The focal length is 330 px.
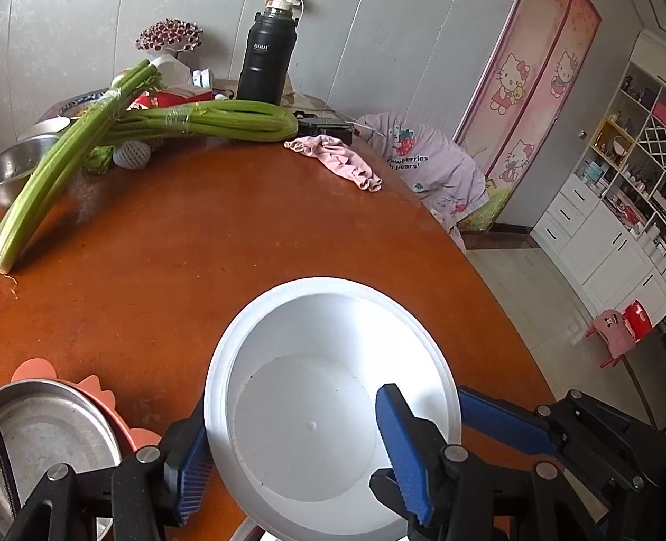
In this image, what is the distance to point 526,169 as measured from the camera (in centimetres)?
197.4

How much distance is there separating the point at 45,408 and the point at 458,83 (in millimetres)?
1735

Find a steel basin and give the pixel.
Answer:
[12,170]

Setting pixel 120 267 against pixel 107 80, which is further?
pixel 107 80

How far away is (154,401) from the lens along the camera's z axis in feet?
0.712

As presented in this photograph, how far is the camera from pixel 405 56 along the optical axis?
1.113 meters

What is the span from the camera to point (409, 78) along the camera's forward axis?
1.205 m

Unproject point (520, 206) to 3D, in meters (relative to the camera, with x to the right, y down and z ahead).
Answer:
(1.576, -0.568, 2.362)

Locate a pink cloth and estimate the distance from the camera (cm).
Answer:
(340, 159), 57.9 cm

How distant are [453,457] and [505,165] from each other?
2.254 metres

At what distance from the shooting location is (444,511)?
5.8cm

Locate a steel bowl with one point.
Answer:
(38, 445)

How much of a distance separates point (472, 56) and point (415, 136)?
59.0 cm

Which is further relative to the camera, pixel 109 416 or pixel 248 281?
pixel 248 281

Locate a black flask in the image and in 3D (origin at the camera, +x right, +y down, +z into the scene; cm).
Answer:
(266, 62), at (-12.6, -44.0, 56.6)

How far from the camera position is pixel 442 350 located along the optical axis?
35.3 cm

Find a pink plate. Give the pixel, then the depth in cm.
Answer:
(38, 368), 16.5 cm

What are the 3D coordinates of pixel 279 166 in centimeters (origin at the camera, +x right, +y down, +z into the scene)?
(-9.0, -18.3, 54.3)

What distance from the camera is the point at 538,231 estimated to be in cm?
268.1

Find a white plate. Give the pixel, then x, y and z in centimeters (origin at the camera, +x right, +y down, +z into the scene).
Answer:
(329, 402), at (-0.1, 6.1, 14.2)

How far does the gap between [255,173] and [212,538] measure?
1.623 feet

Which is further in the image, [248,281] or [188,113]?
[188,113]

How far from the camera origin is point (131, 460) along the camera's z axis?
62 mm
